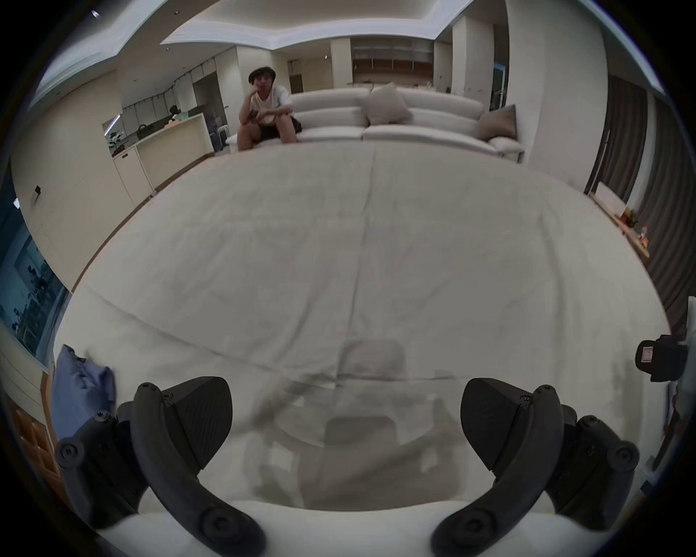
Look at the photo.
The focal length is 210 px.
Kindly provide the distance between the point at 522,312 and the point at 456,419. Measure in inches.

I get 5.1 inches.

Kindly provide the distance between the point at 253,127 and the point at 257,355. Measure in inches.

I get 79.9 inches.

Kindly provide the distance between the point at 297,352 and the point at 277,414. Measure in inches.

I get 2.0 inches.

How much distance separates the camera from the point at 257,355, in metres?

Around 0.153 metres.

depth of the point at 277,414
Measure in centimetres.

12.2 centimetres or so.

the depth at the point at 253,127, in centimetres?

Estimated at 137.9 centimetres.

